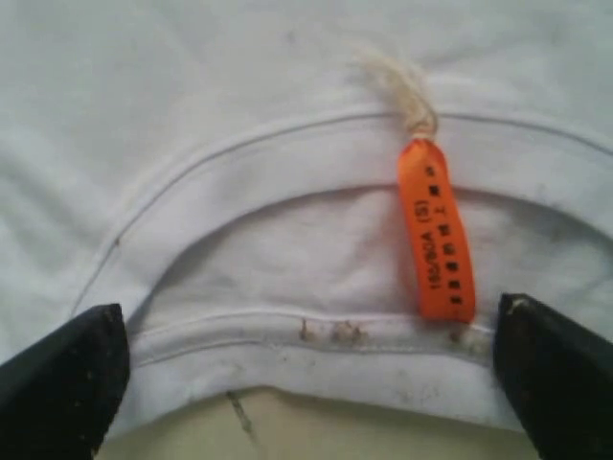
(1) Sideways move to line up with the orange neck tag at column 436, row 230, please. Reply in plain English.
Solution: It's 1.2 inches to the right.
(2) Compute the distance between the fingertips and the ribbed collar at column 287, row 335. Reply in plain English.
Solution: About 0.7 inches.
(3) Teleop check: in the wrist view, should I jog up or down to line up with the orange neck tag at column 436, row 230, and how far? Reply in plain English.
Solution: Around 1.1 inches up, I think.
